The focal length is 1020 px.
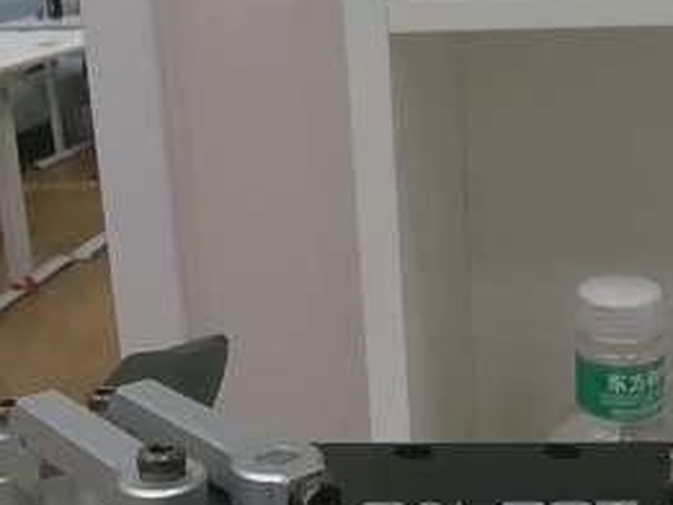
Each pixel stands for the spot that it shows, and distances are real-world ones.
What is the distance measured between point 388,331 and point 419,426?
0.061m

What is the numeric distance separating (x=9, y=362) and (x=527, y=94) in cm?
236.2

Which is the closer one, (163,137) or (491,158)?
(491,158)

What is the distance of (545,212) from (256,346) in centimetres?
23.7

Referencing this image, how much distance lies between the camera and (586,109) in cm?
63.7

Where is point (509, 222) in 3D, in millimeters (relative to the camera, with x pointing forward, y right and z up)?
(675, 115, 20)

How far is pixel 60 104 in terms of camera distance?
15.455ft

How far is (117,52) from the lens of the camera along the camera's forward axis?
0.698m

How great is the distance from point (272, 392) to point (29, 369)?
2.074 meters

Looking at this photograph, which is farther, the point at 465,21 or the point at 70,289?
the point at 70,289

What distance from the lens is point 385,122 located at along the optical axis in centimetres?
42.2

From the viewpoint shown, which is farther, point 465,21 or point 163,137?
point 163,137

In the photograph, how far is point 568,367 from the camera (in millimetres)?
694

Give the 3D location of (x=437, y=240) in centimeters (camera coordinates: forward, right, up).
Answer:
(55.0, 5.5, 0.7)

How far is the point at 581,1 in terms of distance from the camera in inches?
15.26

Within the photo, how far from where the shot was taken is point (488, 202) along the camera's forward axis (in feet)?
2.209

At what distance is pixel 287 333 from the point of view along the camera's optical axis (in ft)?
2.467

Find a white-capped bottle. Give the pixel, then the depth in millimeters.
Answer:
(622, 351), 453 millimeters
